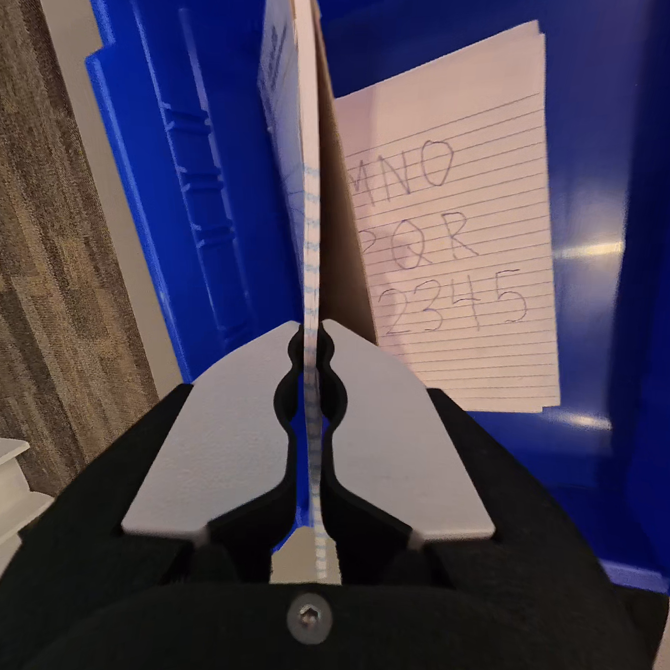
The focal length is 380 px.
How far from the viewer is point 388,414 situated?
3.48 inches

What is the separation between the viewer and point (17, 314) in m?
1.500

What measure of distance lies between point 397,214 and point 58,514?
19.0 centimetres

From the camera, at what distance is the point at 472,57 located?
0.175 m

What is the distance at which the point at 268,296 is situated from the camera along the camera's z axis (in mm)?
216

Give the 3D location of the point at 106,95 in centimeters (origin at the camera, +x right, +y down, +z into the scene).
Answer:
(-7.9, -8.1, 13.0)

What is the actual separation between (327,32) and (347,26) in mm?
10

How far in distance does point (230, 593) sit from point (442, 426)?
54 millimetres

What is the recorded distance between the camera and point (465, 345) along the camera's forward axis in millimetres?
222

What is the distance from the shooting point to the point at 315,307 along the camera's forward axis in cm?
11.4

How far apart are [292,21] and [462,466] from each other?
10.8 centimetres

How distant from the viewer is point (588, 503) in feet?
0.732

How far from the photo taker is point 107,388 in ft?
4.861

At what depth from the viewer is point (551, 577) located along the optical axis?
0.059 metres

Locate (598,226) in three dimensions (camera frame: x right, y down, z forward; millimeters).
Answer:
(119, -49, 185)

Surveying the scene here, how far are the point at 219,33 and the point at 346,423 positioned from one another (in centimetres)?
18.5

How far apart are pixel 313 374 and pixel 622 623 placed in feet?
0.308

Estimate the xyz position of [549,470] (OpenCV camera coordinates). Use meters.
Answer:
(0.127, 0.082, 0.235)
